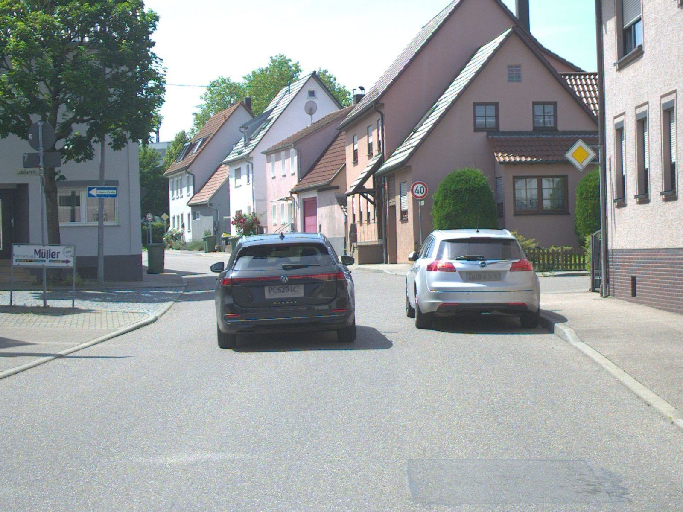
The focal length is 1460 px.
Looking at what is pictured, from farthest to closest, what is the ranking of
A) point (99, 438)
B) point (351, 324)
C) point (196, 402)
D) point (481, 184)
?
point (481, 184)
point (351, 324)
point (196, 402)
point (99, 438)

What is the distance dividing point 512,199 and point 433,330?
3064 cm

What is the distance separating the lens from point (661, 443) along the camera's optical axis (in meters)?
10.1

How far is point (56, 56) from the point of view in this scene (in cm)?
4060

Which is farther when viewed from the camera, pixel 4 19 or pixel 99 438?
pixel 4 19

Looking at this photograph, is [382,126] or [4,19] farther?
[382,126]

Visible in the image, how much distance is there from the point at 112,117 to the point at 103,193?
234 centimetres

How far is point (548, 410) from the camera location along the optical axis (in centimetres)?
1194

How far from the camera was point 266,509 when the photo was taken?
7.92 metres

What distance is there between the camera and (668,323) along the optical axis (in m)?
19.5

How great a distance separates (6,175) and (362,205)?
28615 mm

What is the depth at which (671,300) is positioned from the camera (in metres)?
22.5

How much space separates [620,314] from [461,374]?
7405 millimetres

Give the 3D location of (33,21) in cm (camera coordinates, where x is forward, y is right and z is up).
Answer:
(3586, -752, 570)

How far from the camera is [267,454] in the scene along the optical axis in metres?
9.88

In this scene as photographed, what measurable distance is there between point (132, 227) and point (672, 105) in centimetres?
2187

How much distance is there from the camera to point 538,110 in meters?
50.9

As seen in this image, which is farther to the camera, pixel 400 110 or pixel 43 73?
pixel 400 110

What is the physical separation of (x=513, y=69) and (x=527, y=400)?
128 feet

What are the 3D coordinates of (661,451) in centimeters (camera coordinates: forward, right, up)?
(976, 214, -130)

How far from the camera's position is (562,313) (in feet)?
72.7

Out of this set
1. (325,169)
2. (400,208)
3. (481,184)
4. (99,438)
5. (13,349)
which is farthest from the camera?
(325,169)

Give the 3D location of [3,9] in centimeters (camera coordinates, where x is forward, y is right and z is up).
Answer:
(3520, -812, 587)
